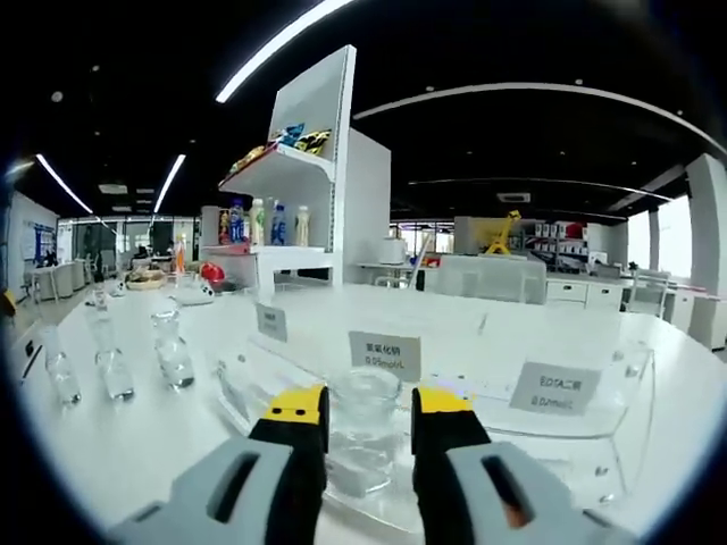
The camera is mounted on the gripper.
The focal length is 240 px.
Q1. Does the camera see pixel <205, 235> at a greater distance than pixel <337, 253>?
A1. Yes

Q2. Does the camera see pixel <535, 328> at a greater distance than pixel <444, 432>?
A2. Yes

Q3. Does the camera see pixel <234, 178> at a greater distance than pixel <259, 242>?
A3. Yes

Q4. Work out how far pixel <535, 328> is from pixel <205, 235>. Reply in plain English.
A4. It's about 8156mm.

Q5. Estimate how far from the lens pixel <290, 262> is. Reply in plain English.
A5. About 819mm.

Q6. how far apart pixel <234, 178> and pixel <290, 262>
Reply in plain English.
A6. 594mm

